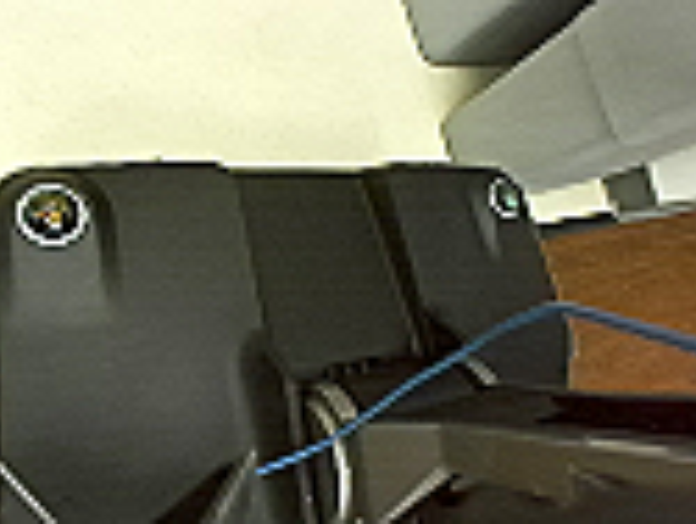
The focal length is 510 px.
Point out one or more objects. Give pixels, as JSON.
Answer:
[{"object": "blue cable", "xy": [448, 365]}]

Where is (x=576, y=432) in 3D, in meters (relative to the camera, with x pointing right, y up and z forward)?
(0.116, -0.087, 0.265)

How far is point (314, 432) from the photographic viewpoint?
16.39 inches

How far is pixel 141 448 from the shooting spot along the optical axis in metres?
0.416

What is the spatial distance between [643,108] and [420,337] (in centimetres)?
44.1

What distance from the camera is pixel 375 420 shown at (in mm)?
375

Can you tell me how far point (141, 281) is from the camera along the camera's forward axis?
1.490 ft

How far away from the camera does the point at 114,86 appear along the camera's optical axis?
764mm

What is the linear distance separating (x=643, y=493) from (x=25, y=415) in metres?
0.414

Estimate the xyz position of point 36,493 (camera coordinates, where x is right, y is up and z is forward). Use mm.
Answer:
(-238, -176, 377)

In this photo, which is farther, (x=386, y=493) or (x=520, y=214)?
(x=520, y=214)

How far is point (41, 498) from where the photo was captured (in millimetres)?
378

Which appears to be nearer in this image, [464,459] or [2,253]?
[464,459]

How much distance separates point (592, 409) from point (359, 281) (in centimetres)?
29.4

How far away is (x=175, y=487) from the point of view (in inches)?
16.37

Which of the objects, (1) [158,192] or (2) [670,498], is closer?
(2) [670,498]

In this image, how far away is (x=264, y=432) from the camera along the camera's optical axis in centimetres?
44.5

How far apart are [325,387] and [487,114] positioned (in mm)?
636
